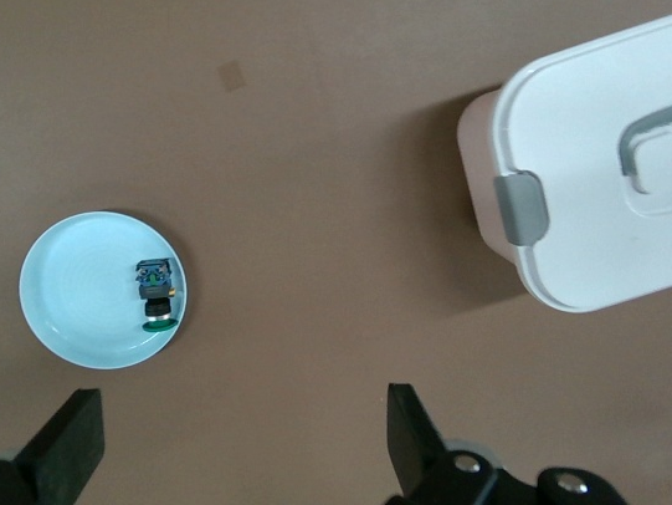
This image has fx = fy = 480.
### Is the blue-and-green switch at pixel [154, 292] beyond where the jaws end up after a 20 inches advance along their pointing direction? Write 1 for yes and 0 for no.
0

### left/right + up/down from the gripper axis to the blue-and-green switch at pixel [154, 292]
left by 5.0 inches, down by 2.3 inches

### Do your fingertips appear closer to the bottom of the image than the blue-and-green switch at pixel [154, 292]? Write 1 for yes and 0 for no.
1

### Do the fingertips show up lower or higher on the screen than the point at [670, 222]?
lower

